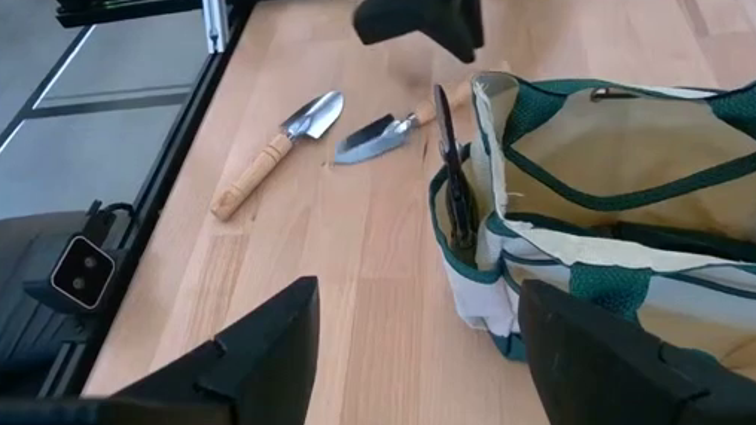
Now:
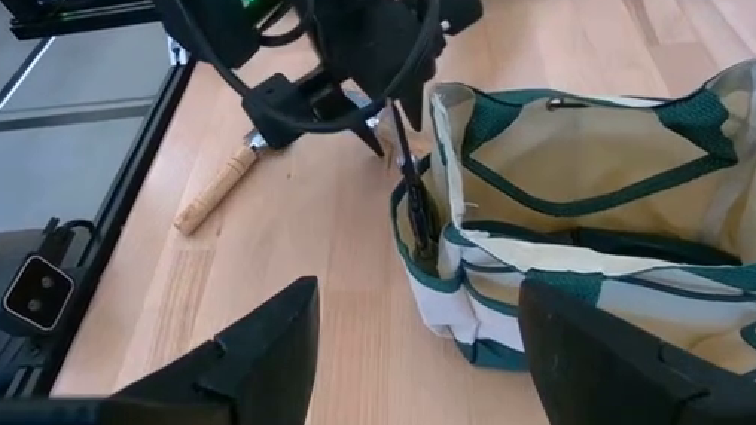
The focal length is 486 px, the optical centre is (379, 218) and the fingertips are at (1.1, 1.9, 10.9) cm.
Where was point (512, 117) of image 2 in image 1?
[556, 107]
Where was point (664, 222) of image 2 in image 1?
[711, 218]
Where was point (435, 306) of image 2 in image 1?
[471, 297]
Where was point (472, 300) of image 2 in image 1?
[510, 292]
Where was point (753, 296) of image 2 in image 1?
out of view
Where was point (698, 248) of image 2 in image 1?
[747, 247]
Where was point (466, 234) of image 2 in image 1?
[510, 224]
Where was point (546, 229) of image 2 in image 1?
[587, 223]
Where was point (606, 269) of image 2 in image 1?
[656, 265]
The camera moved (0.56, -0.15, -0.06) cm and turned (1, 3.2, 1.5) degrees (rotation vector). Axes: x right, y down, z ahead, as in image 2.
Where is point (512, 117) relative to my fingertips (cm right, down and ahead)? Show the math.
Same point in image 1: (556, 107)
Lens distortion: small, but there's too little parallax to triangulate reliably
Estimated depth: about 25.5 cm
Right of the camera = (x - centre x) * depth / focal length = (512 - 379) * 25.5 / 486 = 7.0 cm
Down from the camera = (y - centre y) * depth / focal length = (117 - 218) * 25.5 / 486 = -5.3 cm
From the fingertips = (right, down, depth) - fingertips = (7.0, -5.3, 25.5) - (1.1, 1.9, 10.9) = (5.9, -7.2, 14.6) cm
Between the fingers? no
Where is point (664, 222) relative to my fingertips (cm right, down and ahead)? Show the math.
Same point in image 1: (711, 218)
Lens distortion: small
Corrected for the turn = (711, 218) rotated by (-1, -3.2, -1.5) degrees = (673, 218)
Disparity in x = 673 - 664 = 9 px, too small to triangulate
Estimated depth: about 29.0 cm
Right of the camera: about 17.2 cm
Down from the camera: about 0.2 cm
From the fingertips = (right, down, depth) - fingertips = (17.2, 0.2, 29.0) - (1.1, 1.9, 10.9) = (16.1, -1.7, 18.1) cm
Between the fingers? no
